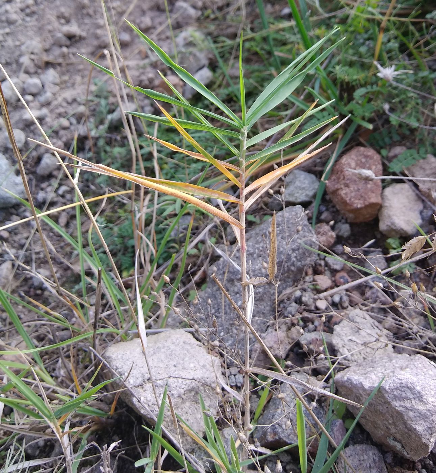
How far off is the rough granite stone near (256, 258) from whoever took this picture?

Estimated at 20.8 in.

How far off is point (81, 9) from whoever took this picture?

Estimated at 29.4 in.

How far off is point (350, 316) from whoever took this picture?

Estimated at 19.0 in.

